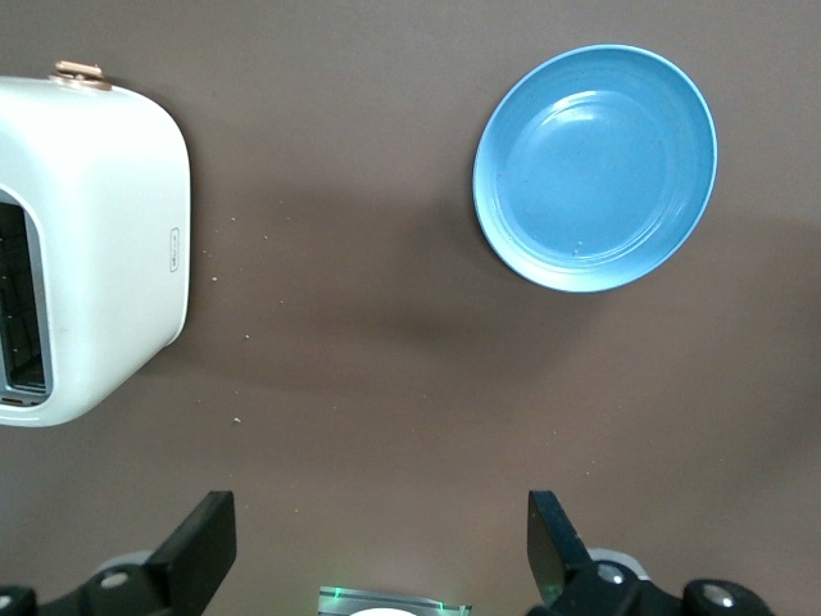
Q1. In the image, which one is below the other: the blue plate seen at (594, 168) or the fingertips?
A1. the fingertips

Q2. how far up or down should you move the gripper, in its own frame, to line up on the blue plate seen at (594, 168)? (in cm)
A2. up 16.2cm

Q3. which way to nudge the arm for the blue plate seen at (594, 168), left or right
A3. right

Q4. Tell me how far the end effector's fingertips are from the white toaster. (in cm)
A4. approximately 26.1cm

